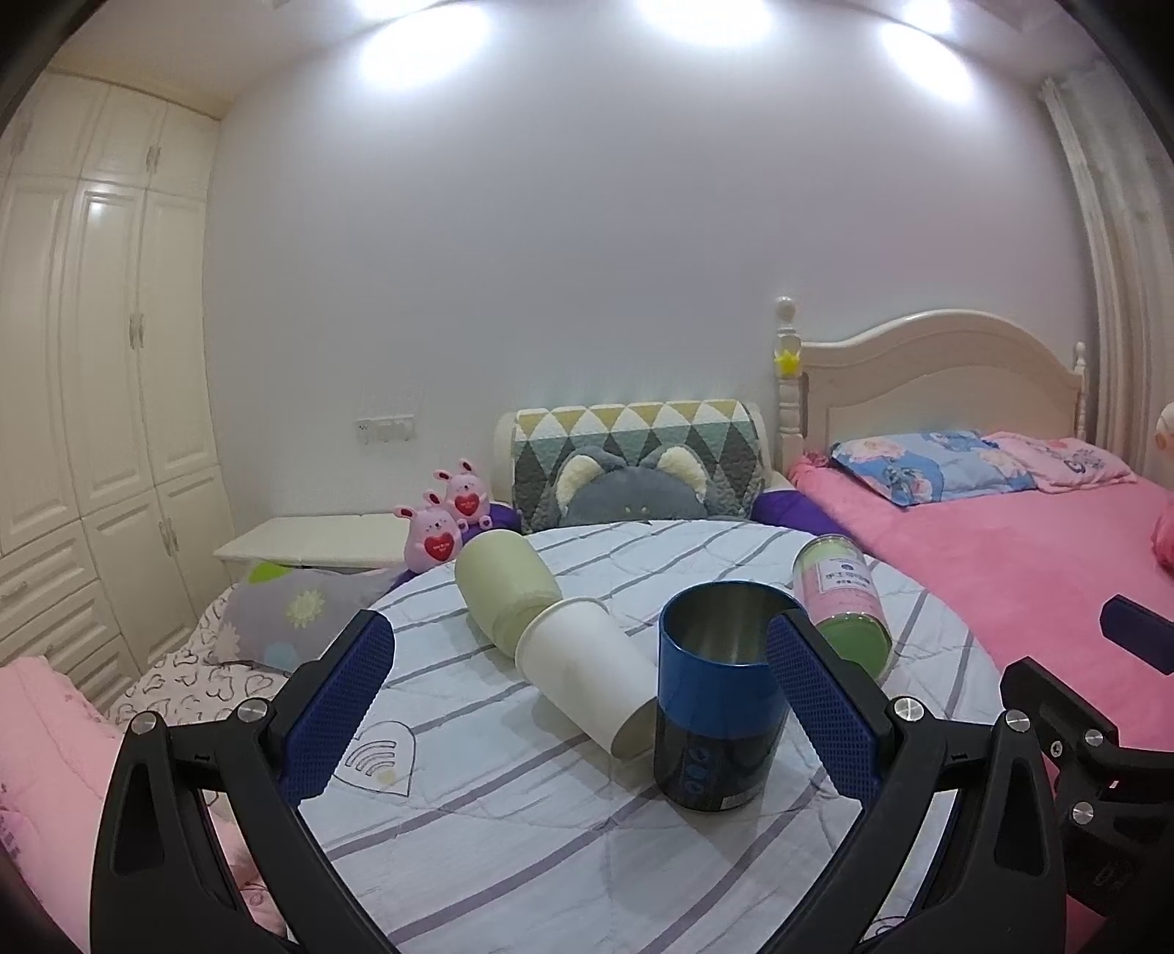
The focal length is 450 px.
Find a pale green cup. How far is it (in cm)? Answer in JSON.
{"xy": [506, 592], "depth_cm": 32.8}
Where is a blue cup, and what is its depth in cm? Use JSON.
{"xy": [721, 690], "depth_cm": 15.6}
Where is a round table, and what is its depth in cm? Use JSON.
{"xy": [514, 831], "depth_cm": 17.7}
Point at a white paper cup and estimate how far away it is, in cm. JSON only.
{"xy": [584, 680], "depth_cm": 23.5}
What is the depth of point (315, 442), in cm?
147.9
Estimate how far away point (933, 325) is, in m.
1.112
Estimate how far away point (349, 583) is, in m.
1.042
